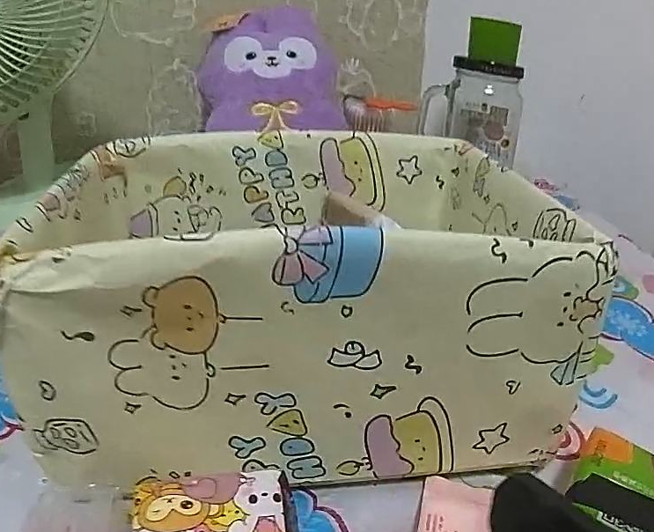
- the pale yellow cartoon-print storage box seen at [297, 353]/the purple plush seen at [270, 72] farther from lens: purple plush
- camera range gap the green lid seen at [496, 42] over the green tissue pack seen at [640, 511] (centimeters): 35.1
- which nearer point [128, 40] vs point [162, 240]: point [162, 240]
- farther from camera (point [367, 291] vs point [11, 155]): point [11, 155]
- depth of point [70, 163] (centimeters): 55.5
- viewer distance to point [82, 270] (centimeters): 13.0
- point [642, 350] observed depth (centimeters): 28.9
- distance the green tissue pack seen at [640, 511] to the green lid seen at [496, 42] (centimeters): 47.1
